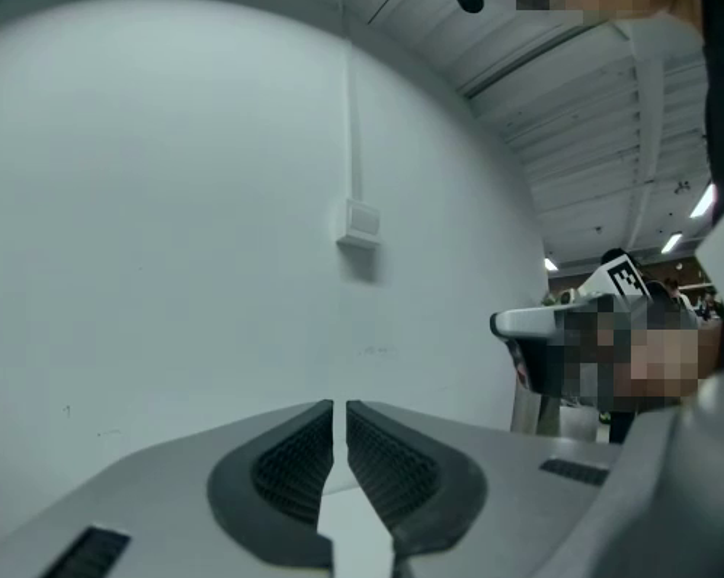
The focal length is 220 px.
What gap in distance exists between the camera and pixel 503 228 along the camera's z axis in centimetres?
103.9

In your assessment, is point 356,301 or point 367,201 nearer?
point 356,301

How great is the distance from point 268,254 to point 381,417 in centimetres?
34.1

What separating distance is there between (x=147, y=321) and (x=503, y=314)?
0.465m

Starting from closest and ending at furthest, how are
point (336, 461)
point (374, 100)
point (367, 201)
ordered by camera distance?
point (336, 461) → point (367, 201) → point (374, 100)

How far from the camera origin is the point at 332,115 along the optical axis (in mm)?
488

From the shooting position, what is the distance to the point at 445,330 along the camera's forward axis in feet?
2.073

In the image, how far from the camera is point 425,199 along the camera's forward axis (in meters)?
0.650

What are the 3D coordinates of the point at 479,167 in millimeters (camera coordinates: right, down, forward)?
(597, -602, 983)

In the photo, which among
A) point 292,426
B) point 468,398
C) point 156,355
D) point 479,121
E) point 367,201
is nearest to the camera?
point 292,426

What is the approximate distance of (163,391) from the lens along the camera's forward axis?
9.25 inches

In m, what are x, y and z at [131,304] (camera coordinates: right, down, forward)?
(-0.342, 0.021, 0.224)

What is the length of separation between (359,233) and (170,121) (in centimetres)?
44.5

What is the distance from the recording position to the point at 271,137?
387 millimetres

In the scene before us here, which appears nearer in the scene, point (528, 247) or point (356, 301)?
point (356, 301)

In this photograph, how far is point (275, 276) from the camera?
1.202 ft

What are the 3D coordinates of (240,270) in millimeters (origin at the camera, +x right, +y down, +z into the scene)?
(-201, -32, 331)

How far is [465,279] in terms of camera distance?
2.399 ft

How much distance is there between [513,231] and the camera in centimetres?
114.3

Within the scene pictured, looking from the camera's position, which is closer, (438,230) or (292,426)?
(292,426)

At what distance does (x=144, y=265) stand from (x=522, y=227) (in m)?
1.781

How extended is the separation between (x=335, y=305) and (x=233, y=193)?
286 mm

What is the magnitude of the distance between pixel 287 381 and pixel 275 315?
120 millimetres
